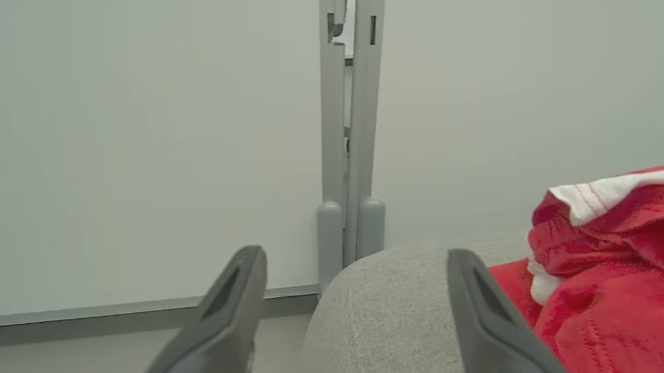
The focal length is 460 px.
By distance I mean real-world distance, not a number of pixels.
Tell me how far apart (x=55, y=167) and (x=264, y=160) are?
0.900ft

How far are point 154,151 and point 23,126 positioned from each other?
0.159 meters

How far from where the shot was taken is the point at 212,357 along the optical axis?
0.080 m

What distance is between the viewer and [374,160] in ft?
2.234

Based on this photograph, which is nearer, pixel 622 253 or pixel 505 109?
pixel 622 253

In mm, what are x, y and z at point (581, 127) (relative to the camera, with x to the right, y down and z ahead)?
(390, -91, 709)

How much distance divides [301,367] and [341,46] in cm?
41.0

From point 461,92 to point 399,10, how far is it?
0.147 m

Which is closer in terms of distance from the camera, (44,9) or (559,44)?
(44,9)

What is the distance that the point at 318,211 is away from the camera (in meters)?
0.692

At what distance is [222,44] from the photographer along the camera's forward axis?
58.0cm

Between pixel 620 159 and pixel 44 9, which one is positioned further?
pixel 620 159

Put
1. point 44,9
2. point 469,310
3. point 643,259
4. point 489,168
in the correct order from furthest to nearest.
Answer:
point 489,168 → point 44,9 → point 643,259 → point 469,310

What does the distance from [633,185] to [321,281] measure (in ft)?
1.909

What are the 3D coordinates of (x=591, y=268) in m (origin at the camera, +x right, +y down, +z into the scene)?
(0.124, 0.039, 0.212)

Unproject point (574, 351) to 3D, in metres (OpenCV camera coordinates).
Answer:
(0.100, 0.068, 0.179)

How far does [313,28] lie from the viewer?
0.592 metres

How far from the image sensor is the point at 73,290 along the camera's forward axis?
27.05 inches

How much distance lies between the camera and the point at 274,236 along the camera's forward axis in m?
0.706

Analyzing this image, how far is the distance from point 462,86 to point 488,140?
9.9 centimetres

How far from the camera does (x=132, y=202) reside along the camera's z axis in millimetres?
644

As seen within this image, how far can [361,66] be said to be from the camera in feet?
2.039

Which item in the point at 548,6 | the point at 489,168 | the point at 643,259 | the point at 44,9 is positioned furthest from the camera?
the point at 489,168
